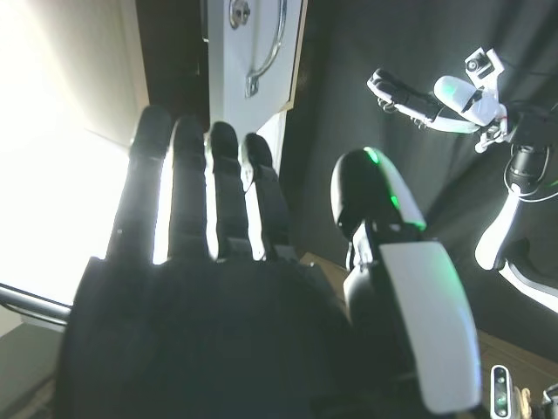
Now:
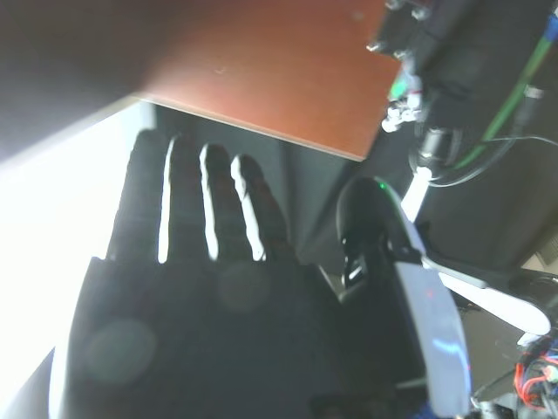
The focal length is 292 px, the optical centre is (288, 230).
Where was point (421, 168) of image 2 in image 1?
[512, 185]
